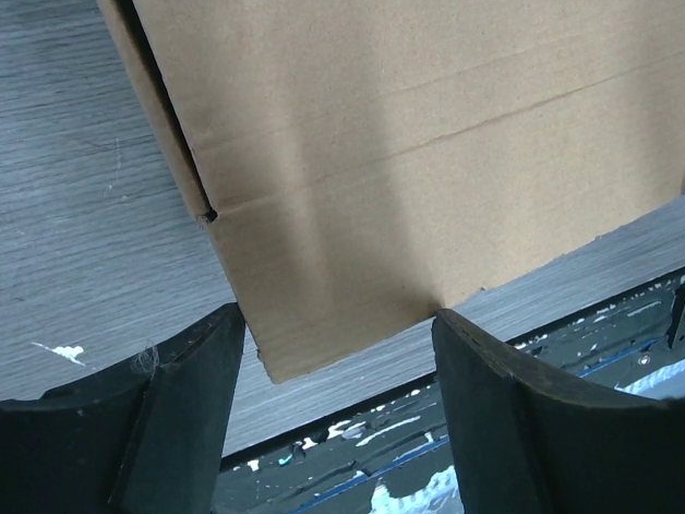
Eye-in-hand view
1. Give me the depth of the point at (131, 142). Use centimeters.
Looks like 16.5 centimeters.
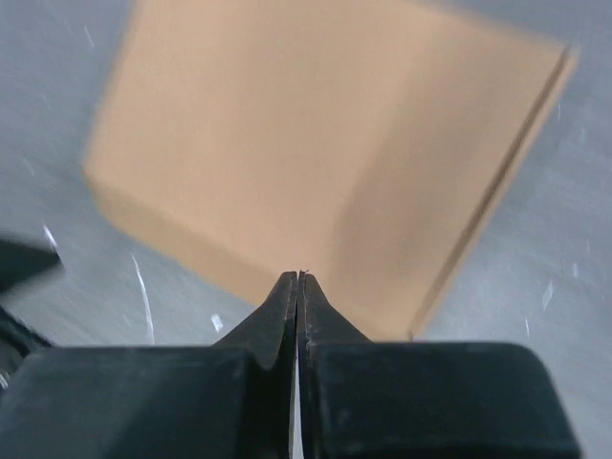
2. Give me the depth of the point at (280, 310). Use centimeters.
Looks like 10.2 centimeters.
